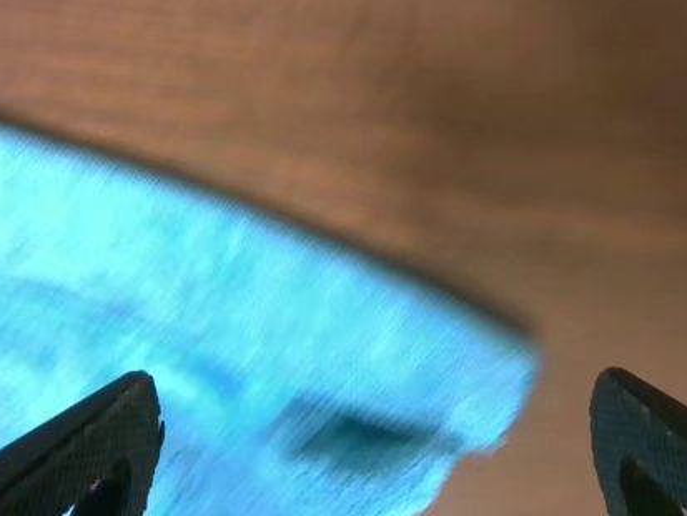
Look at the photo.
Forward gap along the gripper's axis between gripper tips and the cloth @ (49, 268)?
0.123 m
Does the cloth @ (49, 268) lie left or right of the jaws?
left
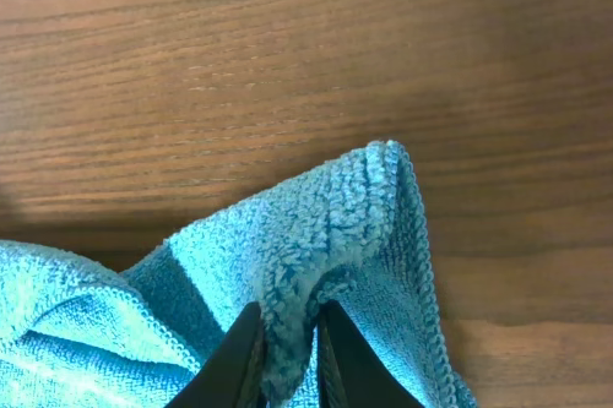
Forward gap along the gripper's axis between gripper tips and the cloth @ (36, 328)?
0.052 m
Does the cloth lie left or right of the jaws?
left
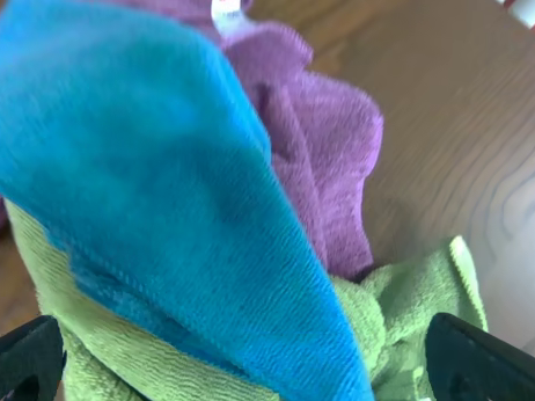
Forward gap along the gripper's axis between gripper tips and the green cloth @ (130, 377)?
0.041 m
Does the green cloth lie left or right of the jaws?
left
